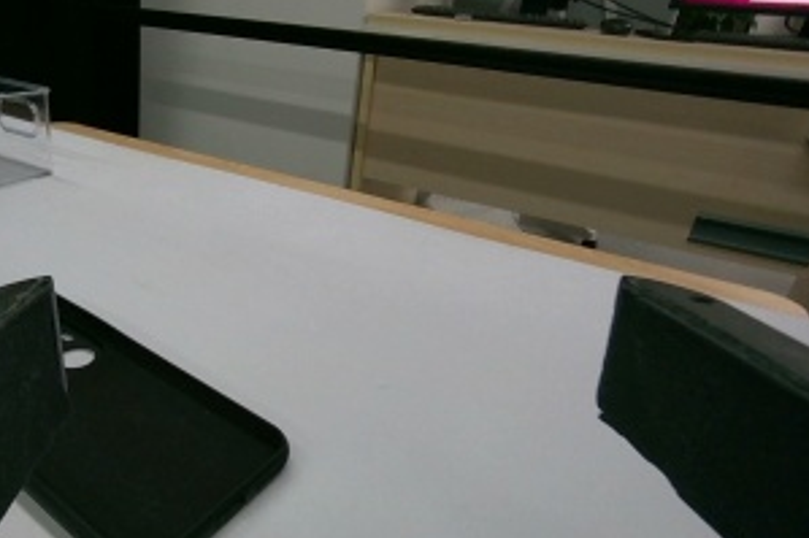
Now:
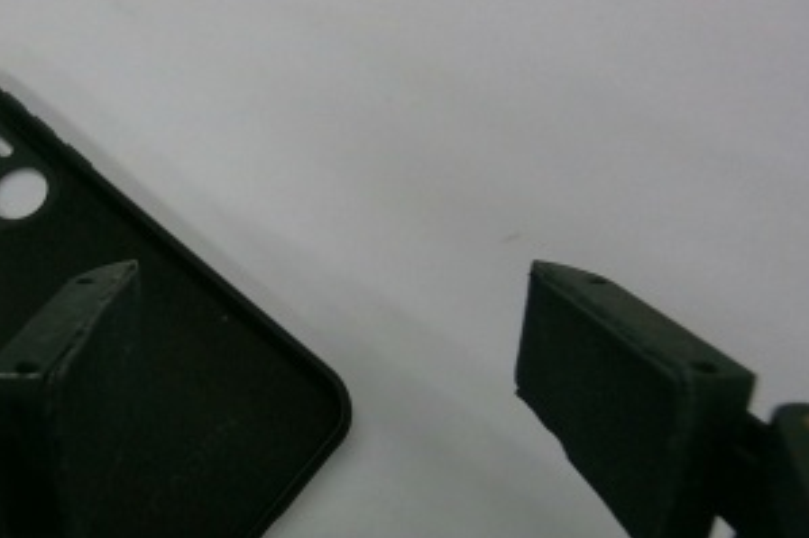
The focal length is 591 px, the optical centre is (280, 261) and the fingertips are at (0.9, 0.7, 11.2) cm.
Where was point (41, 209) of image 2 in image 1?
[90, 363]
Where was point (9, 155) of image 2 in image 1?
[71, 341]
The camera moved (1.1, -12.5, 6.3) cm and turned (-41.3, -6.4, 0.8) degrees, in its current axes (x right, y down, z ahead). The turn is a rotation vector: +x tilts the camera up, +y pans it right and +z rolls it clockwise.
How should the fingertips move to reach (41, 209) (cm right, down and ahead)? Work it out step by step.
Match in image 1: (90, 363)
Lens distortion: small
Without the rotation = (90, 363) rotated by (41.3, 6.4, -0.8) degrees = (139, -95)
Shift in y = -95 − 209 = -304 px
Pixels from centre = -95 − 261 = -356 px
Depth = (focal length × move down − pixels from centre × move ahead) / shift = (591 × (-12.5) − (-356) × 6.3) / (-304) = (-7387.5 − (-2242.8)) / (-304) = -5144.7 / (-304) = 16.9 cm
Right of the camera = (x − centre x) × depth / focal length = (41 − 280) × 16.9 / 591 = -6.8 cm
Down from the camera = (y − centre y) × depth / focal length = (209 − 261) × 16.9 / 591 = -1.5 cm
Offset = (right, down, depth) − fingertips = (-6.8, -1.5, 16.9) − (0.9, 0.7, 11.2) = (-7.7, -2.2, 5.7) cm
If I closed now, would that point be between the fingertips? no
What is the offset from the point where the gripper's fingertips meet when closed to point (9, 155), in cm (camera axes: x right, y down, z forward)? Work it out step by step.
Match in image 1: (71, 341)
Lens distortion: small
Without the rotation = (71, 341) rotated by (41.3, 6.4, -0.8) degrees = (112, -123)
Shift in y = -123 − 155 = -278 px
Pixels from centre = -123 − 261 = -384 px
Depth = (focal length × move down − pixels from centre × move ahead) / shift = (591 × (-12.5) − (-384) × 6.3) / (-278) = (-7387.5 − (-2419.2)) / (-278) = -4968.3 / (-278) = 17.9 cm
Right of the camera = (x − centre x) × depth / focal length = (9 − 280) × 17.9 / 591 = -8.2 cm
Down from the camera = (y − centre y) × depth / focal length = (155 − 261) × 17.9 / 591 = -3.2 cm
Offset = (right, down, depth) − fingertips = (-8.2, -3.2, 17.9) − (0.9, 0.7, 11.2) = (-9.1, -3.9, 6.7) cm
If I closed now, would that point be between the fingertips? no
